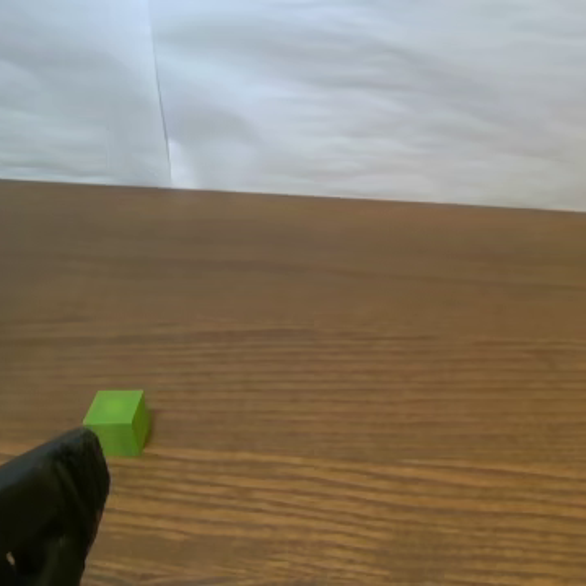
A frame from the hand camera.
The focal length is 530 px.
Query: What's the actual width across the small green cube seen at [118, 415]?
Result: 3.4 centimeters
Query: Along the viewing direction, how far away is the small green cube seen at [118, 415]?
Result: 29.2 centimeters
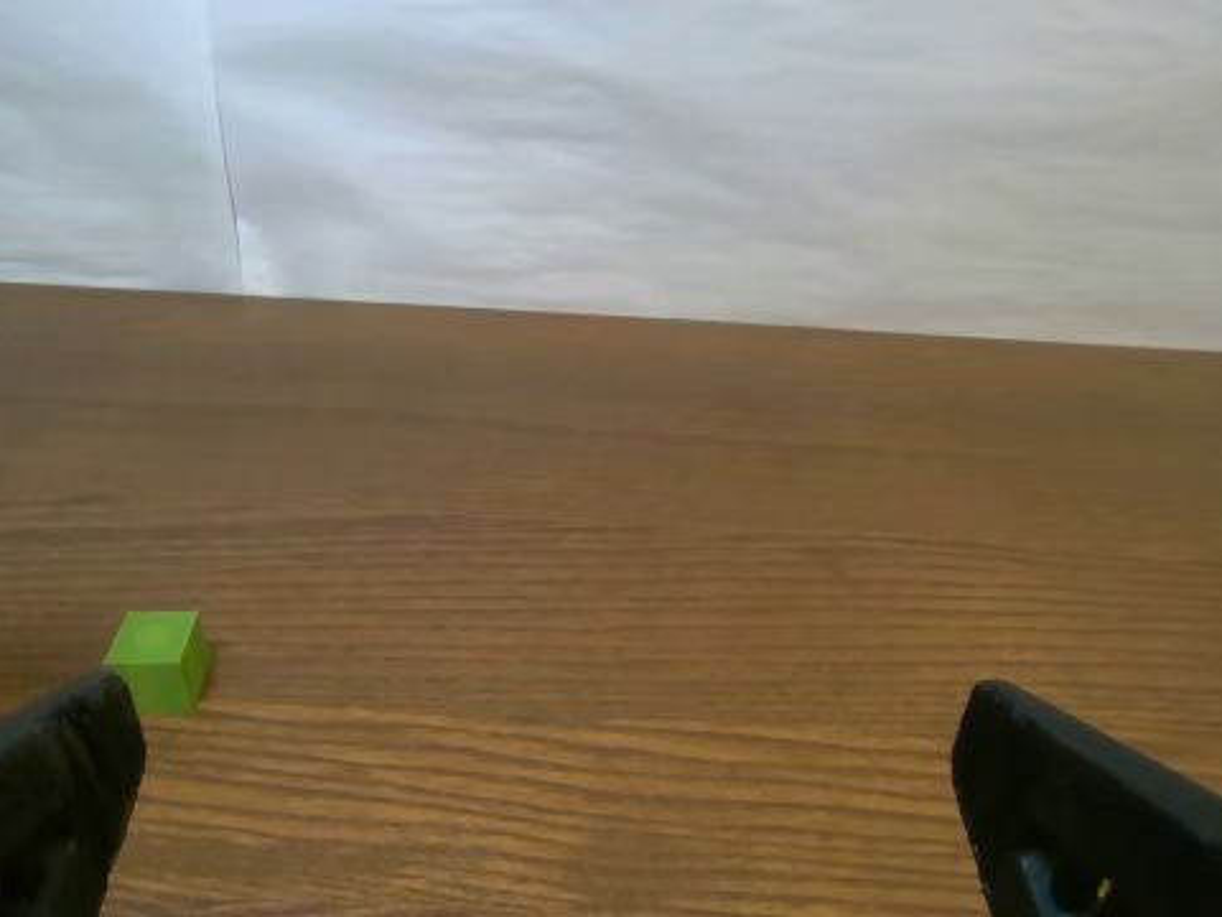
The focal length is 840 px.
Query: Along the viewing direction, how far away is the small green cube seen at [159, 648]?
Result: 29.4 centimeters
